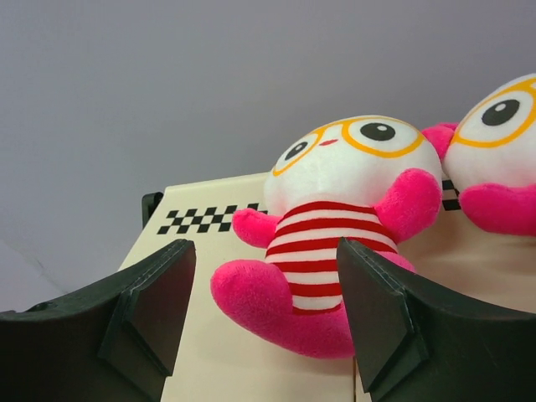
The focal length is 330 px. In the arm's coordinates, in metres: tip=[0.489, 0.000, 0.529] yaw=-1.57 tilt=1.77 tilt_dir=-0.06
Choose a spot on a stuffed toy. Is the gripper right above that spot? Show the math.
Stuffed toy: pixel (360, 179)
Spot straight below the gripper: (277, 277)
Offset right in the image: about 0.055 m
Offset up in the image: about 0.060 m
Image right, in the arm's axes = (cos(yaw), sin(yaw)) = (cos(-1.57), sin(-1.57)) = (0.001, -1.000)
Image up, in the arm's axes = (-sin(yaw), cos(yaw)) = (1.000, 0.001)
Move = offset right * image right + offset up * image up = 0.055 * (0.001, -1.000) + 0.060 * (1.000, 0.001) = (0.060, -0.055) m
New position = tip + move = (0.489, 0.000) + (0.060, -0.055) = (0.549, -0.055) m
Distance to move = sqrt(0.060^2 + (-0.055)^2) = 0.081 m
Lined up (within 0.02 m)? 0.081 >= 0.02, so no
